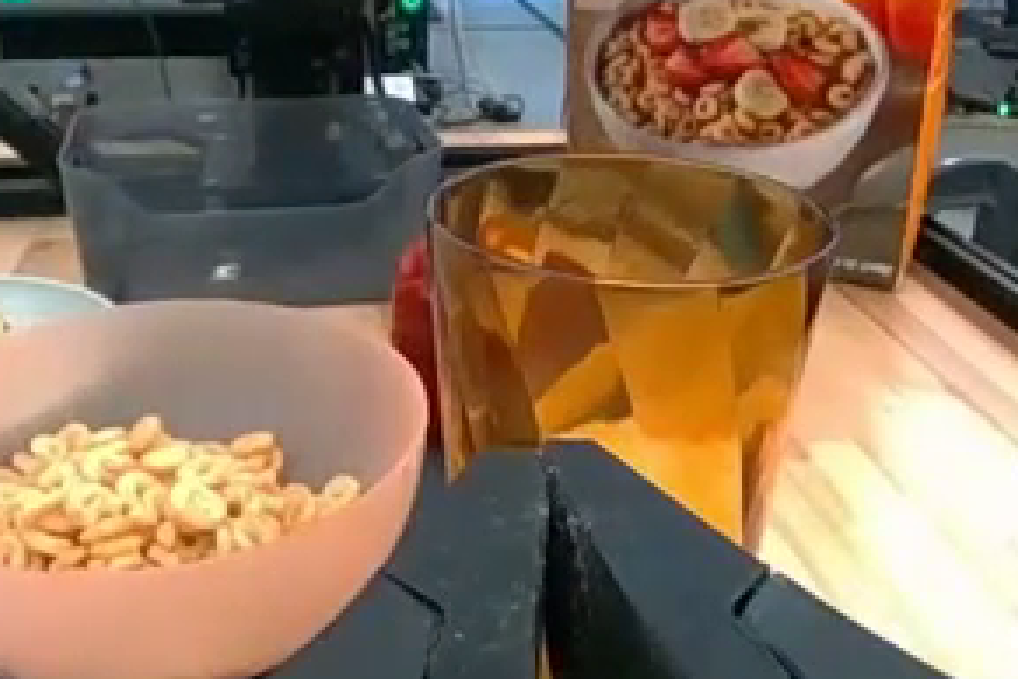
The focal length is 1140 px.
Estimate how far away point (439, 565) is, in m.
0.07
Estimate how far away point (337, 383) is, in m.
0.40
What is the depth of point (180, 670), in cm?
28.9
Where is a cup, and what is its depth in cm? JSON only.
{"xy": [596, 222], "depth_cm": 28.5}
